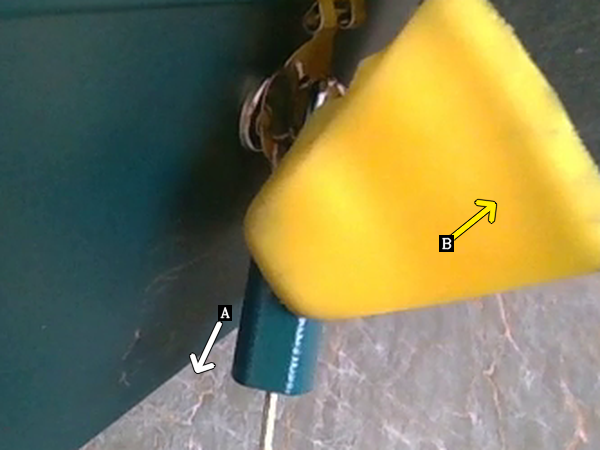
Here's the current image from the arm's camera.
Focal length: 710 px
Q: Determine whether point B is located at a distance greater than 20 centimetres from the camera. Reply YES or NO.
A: NO
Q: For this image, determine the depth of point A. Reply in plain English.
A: Roughly 20.6 centimetres from the viewpoint.
